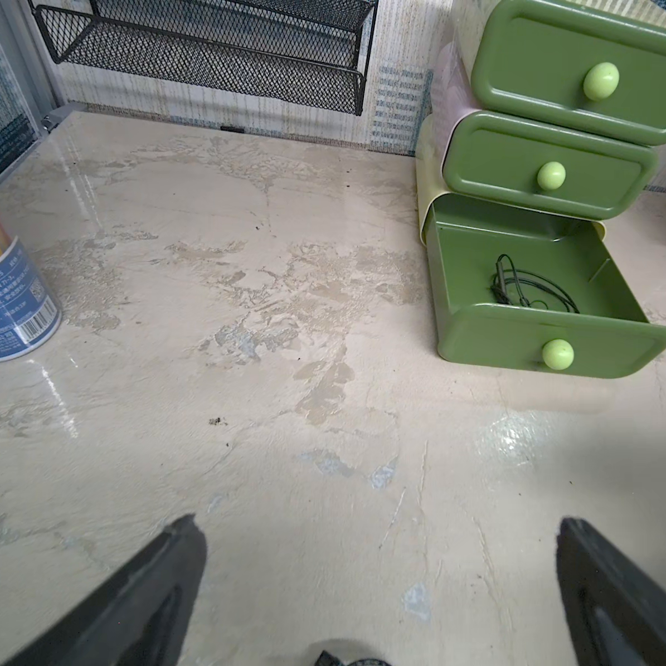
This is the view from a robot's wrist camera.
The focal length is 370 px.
Q: If the camera were level and pointing due north, would the round light-green knob at (x=603, y=77) be toward the west or east?
A: East.
Q: Which border of the image, right or left, is nearer to the round light-green knob at (x=603, y=77)?
A: Right.
Q: Which side, left or right, should the arm veer to deliberately nudge the bottom drawer at (x=488, y=333)?
A: Right.
